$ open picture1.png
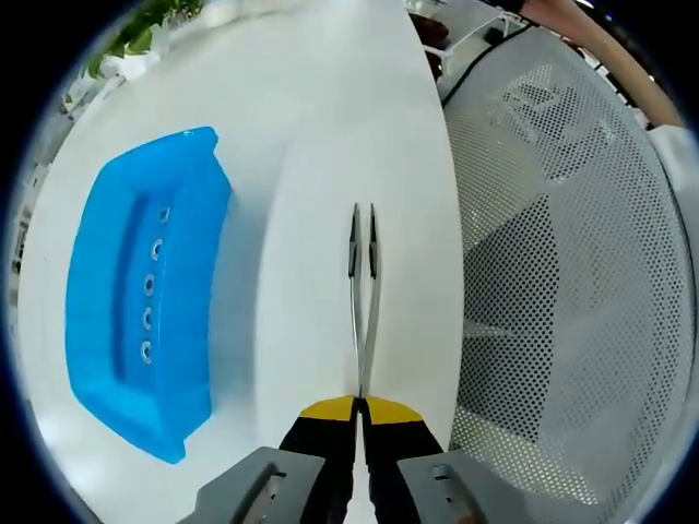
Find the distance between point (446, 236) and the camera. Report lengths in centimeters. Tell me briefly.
Approximately 14.7 centimetres.

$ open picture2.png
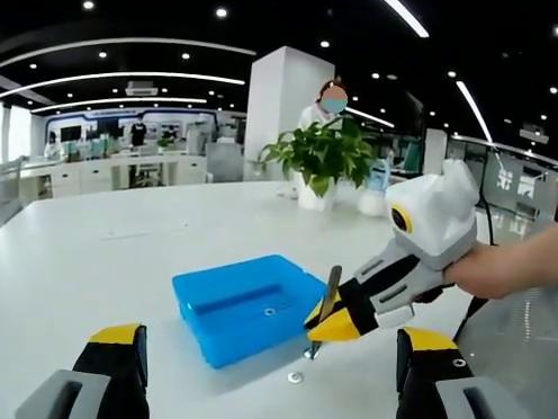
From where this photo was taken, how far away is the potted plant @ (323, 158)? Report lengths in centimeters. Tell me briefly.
71.4 centimetres.

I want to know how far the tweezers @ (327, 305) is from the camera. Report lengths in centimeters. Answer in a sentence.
That's 20.8 centimetres.

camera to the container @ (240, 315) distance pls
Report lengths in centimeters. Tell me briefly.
Somewhere near 28.5 centimetres.

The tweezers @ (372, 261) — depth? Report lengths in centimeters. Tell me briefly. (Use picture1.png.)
Estimated at 13.5 centimetres.

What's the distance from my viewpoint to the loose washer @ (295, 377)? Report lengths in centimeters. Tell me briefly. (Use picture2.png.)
Roughly 19.9 centimetres.

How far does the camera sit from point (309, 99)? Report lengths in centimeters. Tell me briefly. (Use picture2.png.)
Approximately 308.7 centimetres.

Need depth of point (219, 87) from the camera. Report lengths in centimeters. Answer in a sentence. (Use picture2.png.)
Point (219, 87) sits about 445.3 centimetres away.

